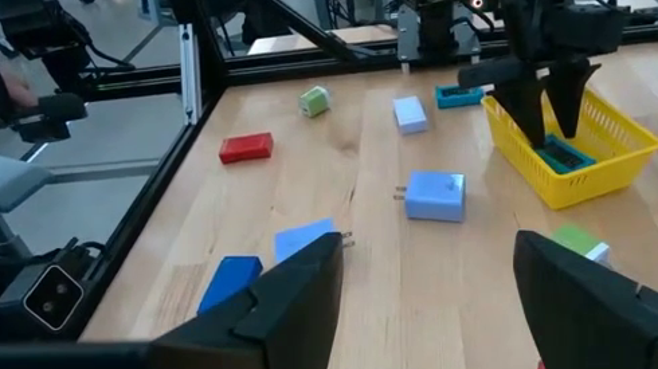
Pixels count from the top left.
Would a finger opening of 9 cm be too small for the blue charger block located at 435,193?
(A) No
(B) Yes
Answer: (A)
On the image's horizontal axis, does the red block located at 250,146 fall left or right of the blue charger block located at 435,193?
(A) left
(B) right
Answer: (A)
